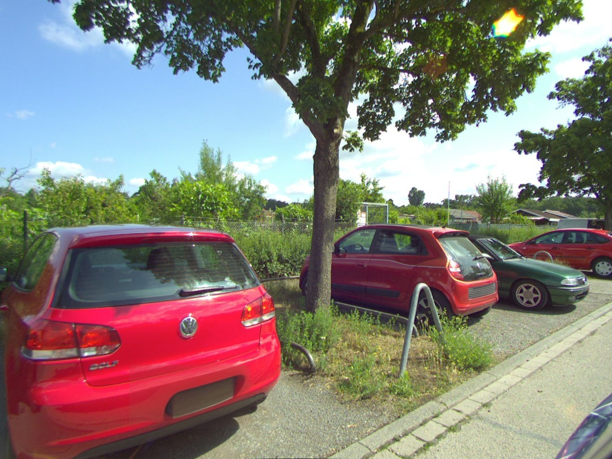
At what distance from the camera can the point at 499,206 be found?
29.2 m

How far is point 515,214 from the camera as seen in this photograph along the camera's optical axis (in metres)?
32.0

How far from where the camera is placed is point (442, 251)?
569cm

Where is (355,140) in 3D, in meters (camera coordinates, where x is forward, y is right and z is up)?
(5.11, 0.67, 1.15)

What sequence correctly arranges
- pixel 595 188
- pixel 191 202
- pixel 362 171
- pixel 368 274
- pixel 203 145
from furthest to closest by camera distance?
pixel 203 145 > pixel 362 171 > pixel 595 188 > pixel 191 202 > pixel 368 274

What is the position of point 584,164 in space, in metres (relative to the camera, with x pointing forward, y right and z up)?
(17.53, 12.66, 2.84)

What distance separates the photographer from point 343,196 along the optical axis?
1424cm

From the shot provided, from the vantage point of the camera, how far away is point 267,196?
667 inches

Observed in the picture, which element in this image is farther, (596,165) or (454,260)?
(596,165)

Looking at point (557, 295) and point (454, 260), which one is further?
point (557, 295)

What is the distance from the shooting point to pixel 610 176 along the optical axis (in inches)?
657

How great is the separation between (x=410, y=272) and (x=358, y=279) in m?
1.04

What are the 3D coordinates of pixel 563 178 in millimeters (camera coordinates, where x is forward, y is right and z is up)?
(16203, 10812, 2087)

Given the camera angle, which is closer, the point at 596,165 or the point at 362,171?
the point at 596,165

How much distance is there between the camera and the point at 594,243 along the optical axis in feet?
40.4

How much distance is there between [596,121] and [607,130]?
2.24ft

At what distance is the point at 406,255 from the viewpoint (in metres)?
6.02

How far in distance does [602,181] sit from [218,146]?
84.9ft

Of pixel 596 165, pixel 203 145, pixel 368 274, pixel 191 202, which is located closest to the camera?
pixel 368 274

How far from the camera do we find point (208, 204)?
1297 centimetres

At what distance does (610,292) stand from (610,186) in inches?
394

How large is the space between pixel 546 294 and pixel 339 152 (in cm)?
482

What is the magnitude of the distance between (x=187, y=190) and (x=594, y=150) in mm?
18355
